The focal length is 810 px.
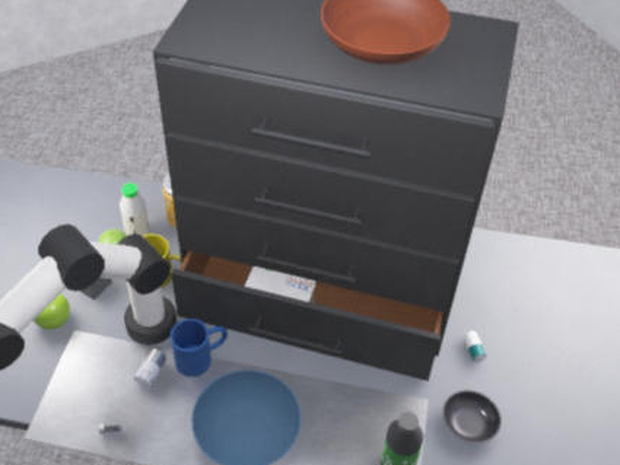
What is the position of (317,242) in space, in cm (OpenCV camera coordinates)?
(1.2, 1.7, 133.8)

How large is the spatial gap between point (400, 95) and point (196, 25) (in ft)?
1.082

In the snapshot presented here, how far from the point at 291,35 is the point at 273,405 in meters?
0.637

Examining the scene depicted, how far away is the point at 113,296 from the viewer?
1566 mm

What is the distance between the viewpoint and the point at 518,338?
153.6cm

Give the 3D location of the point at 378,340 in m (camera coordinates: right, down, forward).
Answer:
(0.118, 0.186, 1.408)

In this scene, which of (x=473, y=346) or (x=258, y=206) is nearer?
(x=258, y=206)

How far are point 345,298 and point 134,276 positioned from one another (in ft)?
1.411

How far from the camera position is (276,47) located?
3.785ft

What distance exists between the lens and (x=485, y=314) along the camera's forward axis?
5.150ft

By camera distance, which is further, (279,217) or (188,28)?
(279,217)

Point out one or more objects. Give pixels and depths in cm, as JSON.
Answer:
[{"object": "bottle", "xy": [401, 448], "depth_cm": 126.6}, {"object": "bowl", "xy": [471, 417], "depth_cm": 142.2}, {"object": "battery", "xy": [150, 368], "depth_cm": 142.9}, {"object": "mug", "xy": [191, 338], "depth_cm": 147.7}]

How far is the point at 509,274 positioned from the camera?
1.634 m

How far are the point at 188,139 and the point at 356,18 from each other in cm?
31.5

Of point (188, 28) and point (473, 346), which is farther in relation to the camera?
point (473, 346)

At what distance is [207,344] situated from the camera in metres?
1.419

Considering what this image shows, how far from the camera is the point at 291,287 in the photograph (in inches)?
58.44

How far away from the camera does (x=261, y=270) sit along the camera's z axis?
4.949 ft
